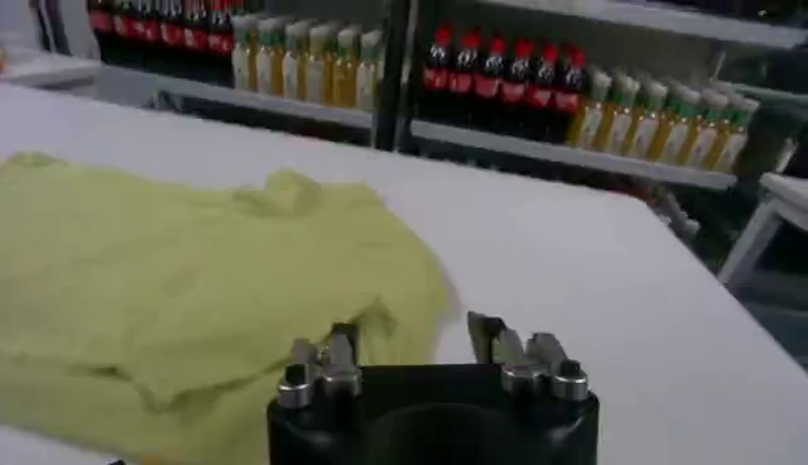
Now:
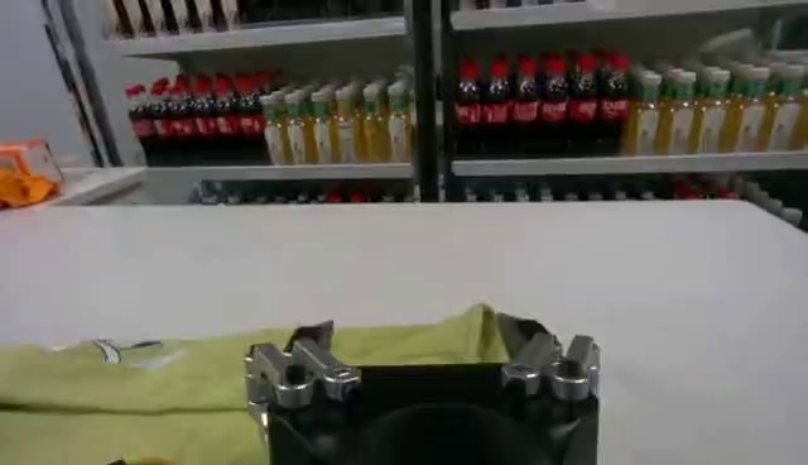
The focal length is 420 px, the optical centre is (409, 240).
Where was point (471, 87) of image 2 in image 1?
[440, 53]
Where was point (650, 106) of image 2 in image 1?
[597, 106]
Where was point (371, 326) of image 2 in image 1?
[299, 238]
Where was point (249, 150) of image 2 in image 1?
[213, 70]
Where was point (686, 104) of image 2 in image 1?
[627, 110]
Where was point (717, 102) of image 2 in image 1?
[652, 115]
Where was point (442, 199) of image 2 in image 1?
[395, 154]
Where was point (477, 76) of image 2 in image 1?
[451, 43]
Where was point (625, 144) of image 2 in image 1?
[569, 136]
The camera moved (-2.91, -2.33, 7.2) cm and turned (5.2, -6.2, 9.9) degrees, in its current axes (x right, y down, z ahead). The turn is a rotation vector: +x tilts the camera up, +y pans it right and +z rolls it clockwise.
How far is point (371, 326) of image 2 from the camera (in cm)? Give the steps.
In image 1: (299, 238)
Lens distortion: small
Corrected for the turn = (299, 238) rotated by (-5.2, 6.2, -9.9) degrees = (350, 290)
Shift in y = 290 - 326 = -36 px
Pixels from centre = 290 - 240 = 50 px
Depth = (focal length · move down - pixels from centre · move ahead) / shift = (420 · (-2.33) - 50 · 7.2) / (-36) = (-978.6 - 360) / (-36) = -1338.6 / (-36) = 37.2 cm
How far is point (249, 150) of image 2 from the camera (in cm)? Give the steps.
In image 1: (213, 70)
Lens distortion: small
Corrected for the turn = (213, 70) rotated by (-5.2, 6.2, -9.9) degrees = (249, 149)
Shift in y = 149 - 150 = -1 px, too small to triangulate
Estimated depth ≈ 123.8 cm
